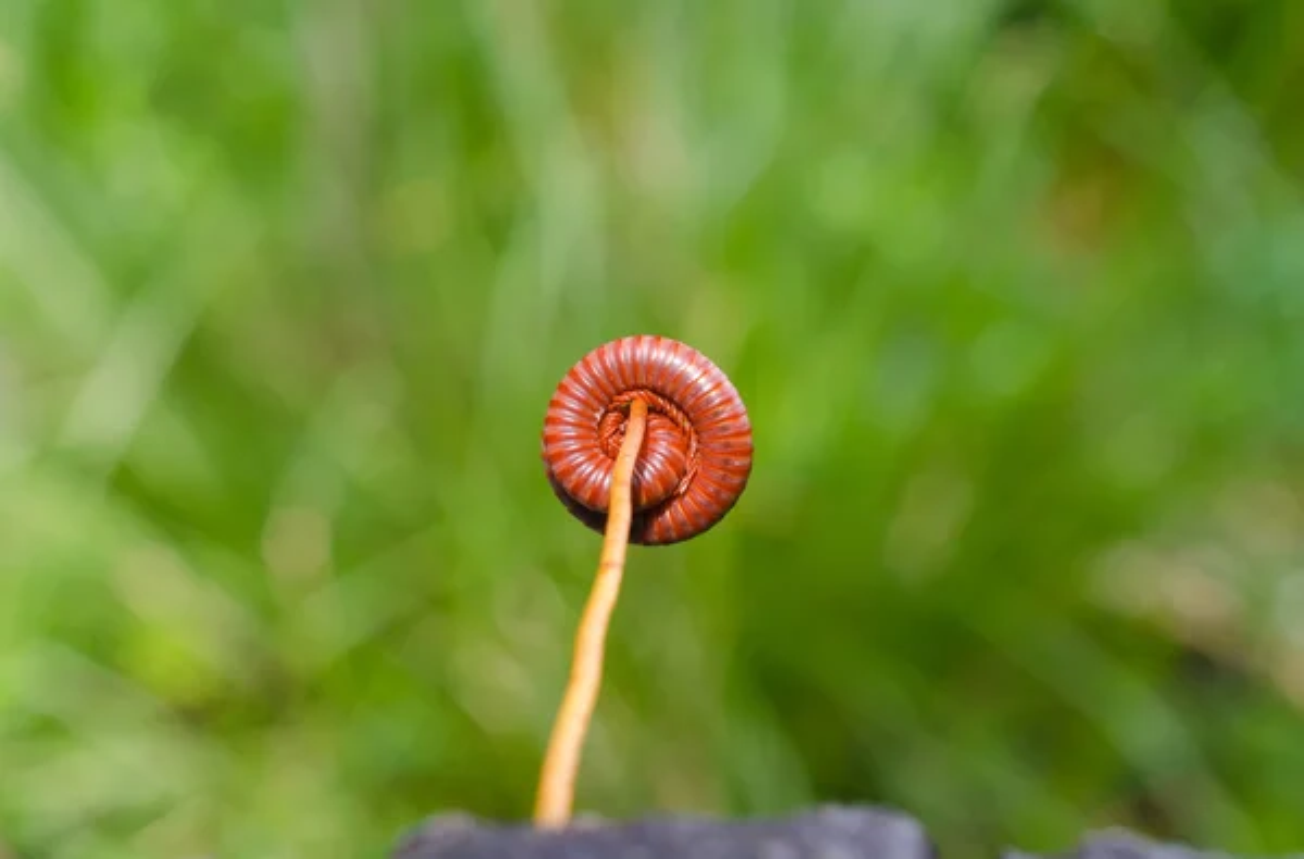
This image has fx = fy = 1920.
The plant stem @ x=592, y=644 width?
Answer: roughly 0.2 cm
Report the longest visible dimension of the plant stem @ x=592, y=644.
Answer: roughly 3.5 cm
